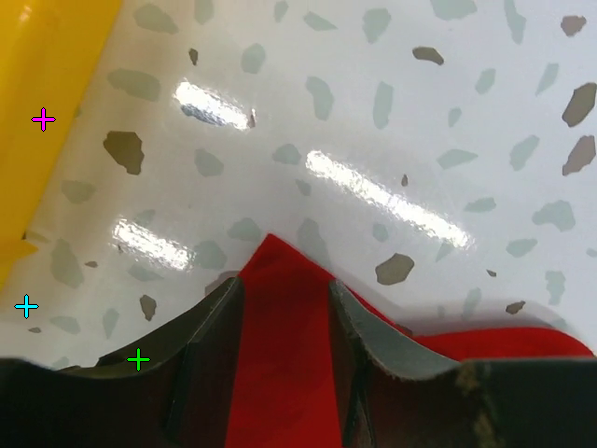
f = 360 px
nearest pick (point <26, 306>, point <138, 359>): Point <138, 359>
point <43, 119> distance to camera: 5 inches
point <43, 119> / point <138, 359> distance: 4 inches
